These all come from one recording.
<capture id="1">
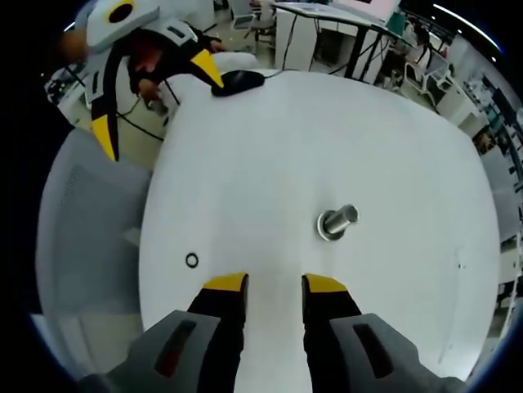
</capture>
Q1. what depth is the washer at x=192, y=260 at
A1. 187 millimeters

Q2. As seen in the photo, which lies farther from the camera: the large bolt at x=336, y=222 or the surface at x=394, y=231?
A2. the surface at x=394, y=231

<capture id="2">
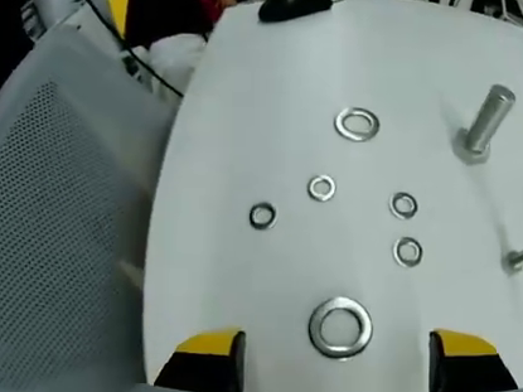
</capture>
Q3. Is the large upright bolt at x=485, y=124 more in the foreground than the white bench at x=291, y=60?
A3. yes

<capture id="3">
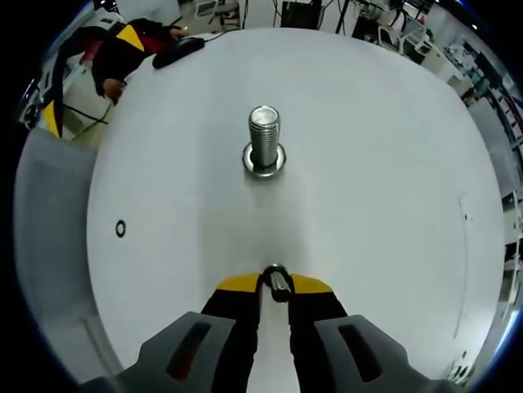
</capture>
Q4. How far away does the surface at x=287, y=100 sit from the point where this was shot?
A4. 178 millimeters

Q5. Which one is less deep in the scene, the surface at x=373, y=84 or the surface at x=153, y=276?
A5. the surface at x=153, y=276

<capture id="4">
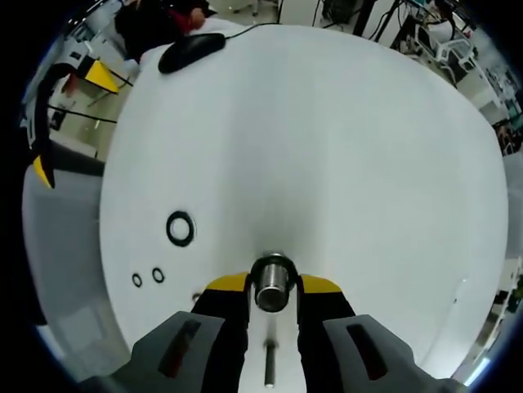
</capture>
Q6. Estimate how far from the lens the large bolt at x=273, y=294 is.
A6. 82 millimeters

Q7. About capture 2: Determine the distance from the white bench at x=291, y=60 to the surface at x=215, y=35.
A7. 148 millimeters

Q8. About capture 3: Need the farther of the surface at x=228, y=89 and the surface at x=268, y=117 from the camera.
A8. the surface at x=228, y=89

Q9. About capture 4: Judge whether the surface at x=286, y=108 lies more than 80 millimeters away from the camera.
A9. yes

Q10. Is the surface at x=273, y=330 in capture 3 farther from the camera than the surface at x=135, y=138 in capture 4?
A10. no

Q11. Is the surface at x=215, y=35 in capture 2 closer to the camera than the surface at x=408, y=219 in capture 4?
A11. no

